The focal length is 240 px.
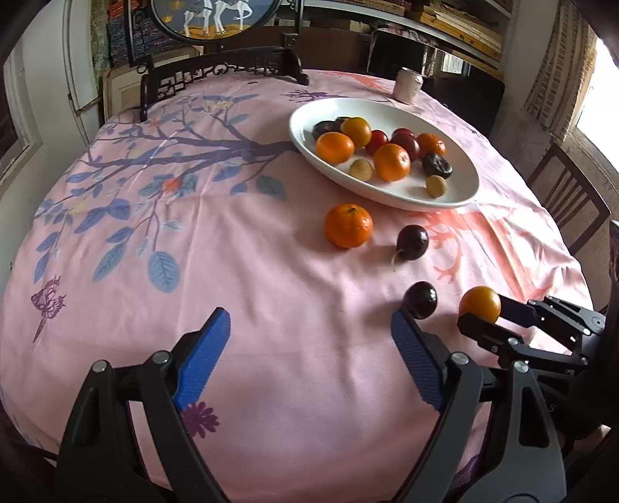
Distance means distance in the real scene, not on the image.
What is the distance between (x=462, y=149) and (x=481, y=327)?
27.5 cm

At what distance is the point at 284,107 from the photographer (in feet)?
1.122

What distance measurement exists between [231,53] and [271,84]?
125mm

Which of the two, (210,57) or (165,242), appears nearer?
(165,242)

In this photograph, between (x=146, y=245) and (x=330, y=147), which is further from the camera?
(x=330, y=147)

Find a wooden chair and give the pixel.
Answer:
[569,201]

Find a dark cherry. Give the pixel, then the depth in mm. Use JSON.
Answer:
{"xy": [421, 295], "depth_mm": 147}

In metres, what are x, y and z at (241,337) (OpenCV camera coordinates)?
(-0.043, 0.059, 0.141)

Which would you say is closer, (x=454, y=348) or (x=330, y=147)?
(x=454, y=348)

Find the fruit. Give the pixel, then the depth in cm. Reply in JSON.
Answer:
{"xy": [480, 304], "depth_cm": 13.8}

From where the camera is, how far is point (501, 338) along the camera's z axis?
10.8cm

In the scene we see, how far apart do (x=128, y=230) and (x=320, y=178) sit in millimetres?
204

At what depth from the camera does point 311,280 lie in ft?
0.564

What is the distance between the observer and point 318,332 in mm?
149

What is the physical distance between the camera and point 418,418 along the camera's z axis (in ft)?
0.366

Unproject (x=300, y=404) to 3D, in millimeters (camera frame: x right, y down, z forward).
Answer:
(-6, 94, 118)

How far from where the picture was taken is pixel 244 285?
0.535 ft

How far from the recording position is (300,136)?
0.822ft

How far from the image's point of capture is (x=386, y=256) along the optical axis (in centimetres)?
19.3

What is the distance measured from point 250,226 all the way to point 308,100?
1.024ft
